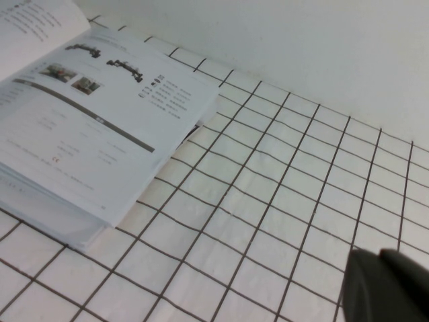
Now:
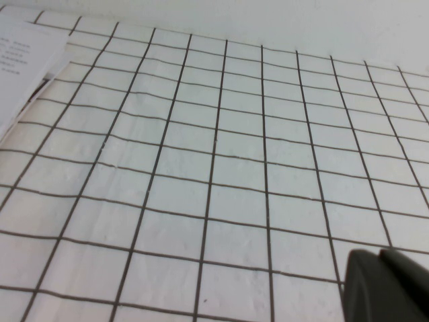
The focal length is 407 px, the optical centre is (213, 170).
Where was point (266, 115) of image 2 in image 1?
[365, 200]
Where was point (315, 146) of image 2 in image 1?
[401, 242]
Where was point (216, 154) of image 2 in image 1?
[311, 225]
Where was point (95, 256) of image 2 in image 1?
[203, 283]
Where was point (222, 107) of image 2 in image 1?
[327, 182]
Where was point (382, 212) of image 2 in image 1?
out of view
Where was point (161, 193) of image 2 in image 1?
[260, 247]
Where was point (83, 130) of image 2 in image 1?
[214, 175]
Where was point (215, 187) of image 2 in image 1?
[303, 255]
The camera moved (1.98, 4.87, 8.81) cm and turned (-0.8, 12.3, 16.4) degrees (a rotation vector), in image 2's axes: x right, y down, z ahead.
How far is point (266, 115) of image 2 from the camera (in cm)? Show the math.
In image 1: (365, 200)
Lens distortion: small
Corrected for the turn = (365, 200) rotated by (0.8, -12.3, -16.4) degrees = (274, 163)
Parallax in y = 163 - 115 = 48 px
Pixels from centre = 163 - 170 = -7 px
Depth = (focal length × move down - pixels from centre × move ahead) / parallax = (407 × 4.87 - (-7) × 8.81) / 48 = (1982.09 - (-61.67)) / 48 = 2043.76 / 48 = 42.6 cm
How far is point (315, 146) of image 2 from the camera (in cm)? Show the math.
In image 1: (401, 242)
Lens distortion: small
Corrected for the turn = (401, 242) rotated by (0.8, -12.3, -16.4) degrees = (315, 191)
Parallax in y = 191 - 146 = 45 px
Pixels from centre = 191 - 170 = 21 px
Depth = (focal length × move down - pixels from centre × move ahead) / parallax = (407 × 4.87 - 21 × 8.81) / 45 = (1982.09 - 185.01) / 45 = 1797.08 / 45 = 39.9 cm
